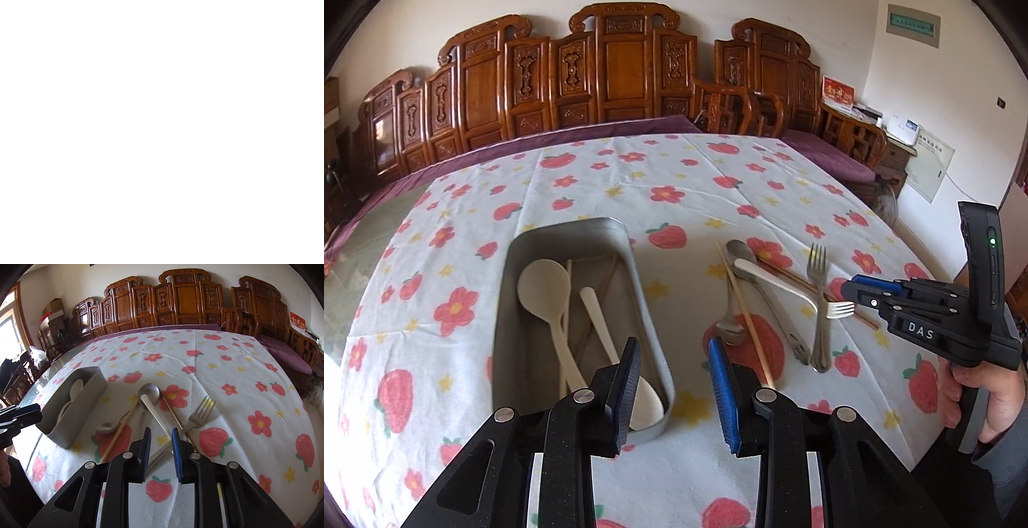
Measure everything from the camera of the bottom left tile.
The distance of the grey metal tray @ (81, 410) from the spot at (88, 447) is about seventy-nine millimetres.
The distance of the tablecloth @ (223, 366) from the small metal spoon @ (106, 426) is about three hundred nine millimetres.
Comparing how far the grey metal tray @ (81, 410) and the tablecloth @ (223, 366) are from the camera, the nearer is the grey metal tray.
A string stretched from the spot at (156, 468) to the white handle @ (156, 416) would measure eighty-four millimetres.
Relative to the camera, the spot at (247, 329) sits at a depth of five hundred ninety-nine millimetres.
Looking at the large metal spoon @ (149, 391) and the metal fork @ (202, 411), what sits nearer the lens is the metal fork.
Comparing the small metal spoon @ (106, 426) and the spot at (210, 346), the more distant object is the spot at (210, 346).
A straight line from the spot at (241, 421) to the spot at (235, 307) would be six hundred eighty-eight millimetres long.
